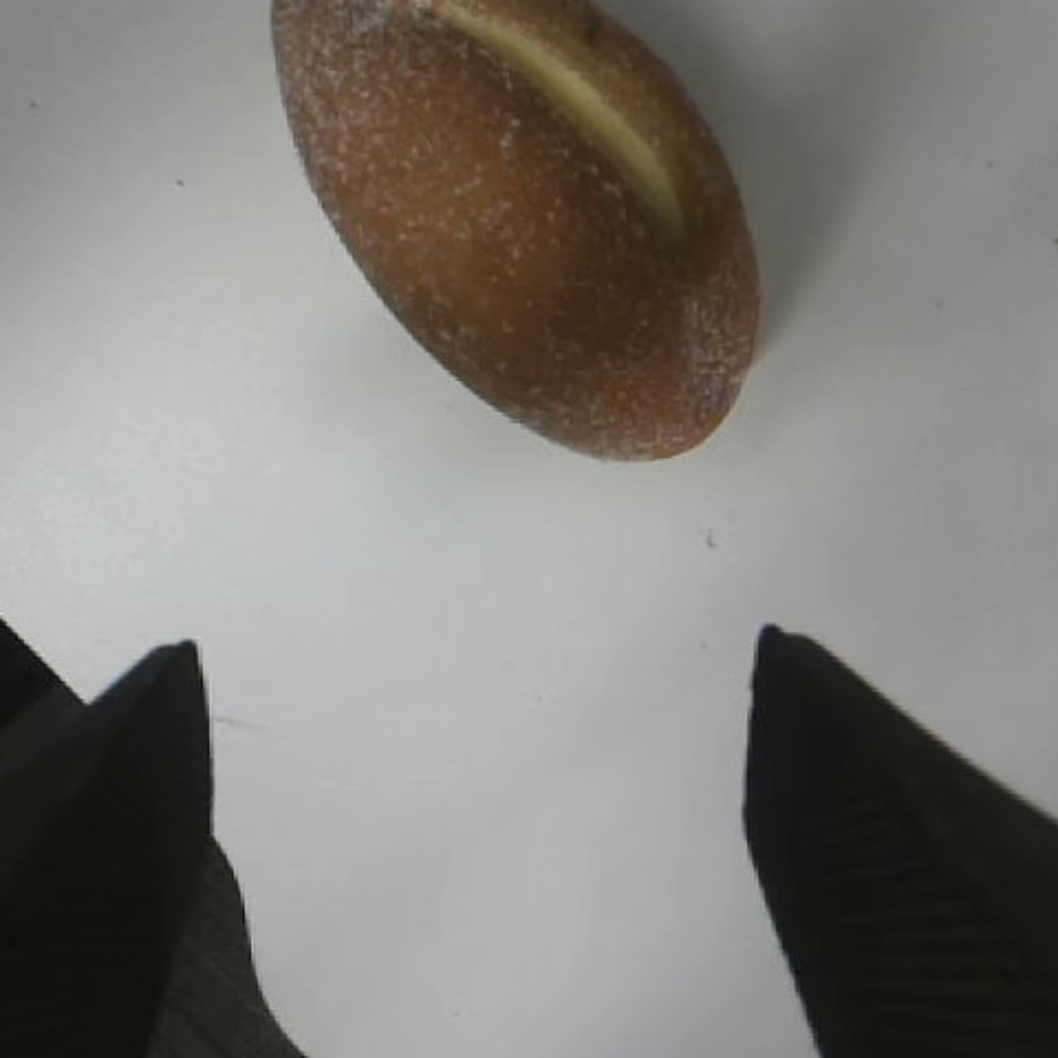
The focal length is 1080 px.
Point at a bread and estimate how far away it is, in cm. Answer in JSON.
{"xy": [516, 170], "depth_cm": 17.3}
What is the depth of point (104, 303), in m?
0.243
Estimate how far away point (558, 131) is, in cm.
17.5
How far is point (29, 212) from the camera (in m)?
0.238
